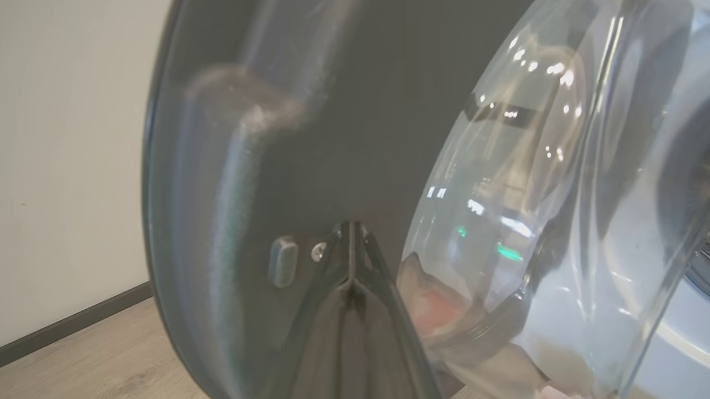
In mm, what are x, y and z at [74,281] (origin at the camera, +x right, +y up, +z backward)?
(-615, -180, -661)

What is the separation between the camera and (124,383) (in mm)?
559

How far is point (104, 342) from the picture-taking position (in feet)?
2.11

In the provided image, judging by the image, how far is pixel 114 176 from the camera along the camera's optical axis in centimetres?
62.6

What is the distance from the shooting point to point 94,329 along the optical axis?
68.0 centimetres

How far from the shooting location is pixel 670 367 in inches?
15.05

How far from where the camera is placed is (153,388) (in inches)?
21.87

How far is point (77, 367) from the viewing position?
23.37 inches

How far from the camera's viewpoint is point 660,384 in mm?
399

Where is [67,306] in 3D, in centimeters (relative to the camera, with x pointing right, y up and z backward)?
(-64.4, -24.2, -67.4)

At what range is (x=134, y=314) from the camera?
2.339 ft

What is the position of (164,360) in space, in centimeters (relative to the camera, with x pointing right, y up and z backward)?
(-38.5, -32.5, -61.6)
